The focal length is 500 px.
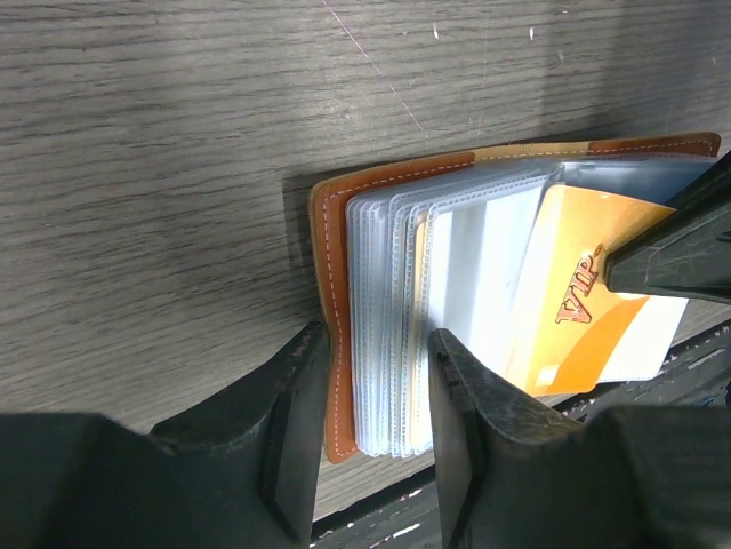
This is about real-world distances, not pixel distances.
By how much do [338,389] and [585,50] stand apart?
0.445 feet

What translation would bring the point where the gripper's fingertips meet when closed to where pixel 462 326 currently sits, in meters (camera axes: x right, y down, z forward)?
(0.027, -0.003, 0.001)

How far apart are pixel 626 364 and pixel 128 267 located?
0.177 metres

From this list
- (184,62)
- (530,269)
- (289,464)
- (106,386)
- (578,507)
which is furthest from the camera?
(530,269)

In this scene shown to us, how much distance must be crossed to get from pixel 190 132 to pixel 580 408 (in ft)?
0.777

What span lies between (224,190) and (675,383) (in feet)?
1.011

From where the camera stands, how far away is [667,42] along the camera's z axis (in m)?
0.174

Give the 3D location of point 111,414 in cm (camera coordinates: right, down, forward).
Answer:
(-7.0, 3.8, 13.7)

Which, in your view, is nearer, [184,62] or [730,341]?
[184,62]

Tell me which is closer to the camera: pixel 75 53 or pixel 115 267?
pixel 75 53

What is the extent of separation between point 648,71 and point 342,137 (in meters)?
0.123

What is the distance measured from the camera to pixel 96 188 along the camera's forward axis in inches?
4.40

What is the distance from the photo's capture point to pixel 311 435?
107mm

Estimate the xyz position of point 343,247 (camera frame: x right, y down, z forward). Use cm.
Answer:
(-0.6, -0.7, 13.8)

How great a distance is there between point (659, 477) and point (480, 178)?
0.386 ft

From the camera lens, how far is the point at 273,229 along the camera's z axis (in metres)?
0.135

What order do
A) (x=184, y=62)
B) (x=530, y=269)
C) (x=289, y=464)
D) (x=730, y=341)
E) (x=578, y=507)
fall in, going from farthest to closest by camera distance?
(x=730, y=341) → (x=530, y=269) → (x=184, y=62) → (x=289, y=464) → (x=578, y=507)

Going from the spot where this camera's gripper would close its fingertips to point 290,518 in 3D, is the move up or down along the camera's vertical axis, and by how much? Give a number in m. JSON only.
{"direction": "down", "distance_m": 0.023}

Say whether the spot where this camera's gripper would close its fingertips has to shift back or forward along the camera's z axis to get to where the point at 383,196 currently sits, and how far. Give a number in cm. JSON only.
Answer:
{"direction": "back", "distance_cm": 2.1}

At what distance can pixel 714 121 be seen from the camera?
0.207m

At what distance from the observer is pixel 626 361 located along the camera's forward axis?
18.8 centimetres

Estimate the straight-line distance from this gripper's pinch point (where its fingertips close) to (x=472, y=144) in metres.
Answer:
0.067

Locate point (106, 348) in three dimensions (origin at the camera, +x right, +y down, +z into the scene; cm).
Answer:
(-6.6, 1.9, 12.8)

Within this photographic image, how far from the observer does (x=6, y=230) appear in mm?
107

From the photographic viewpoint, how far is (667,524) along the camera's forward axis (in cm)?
2.9

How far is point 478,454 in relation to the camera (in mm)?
64

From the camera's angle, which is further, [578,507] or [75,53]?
[75,53]
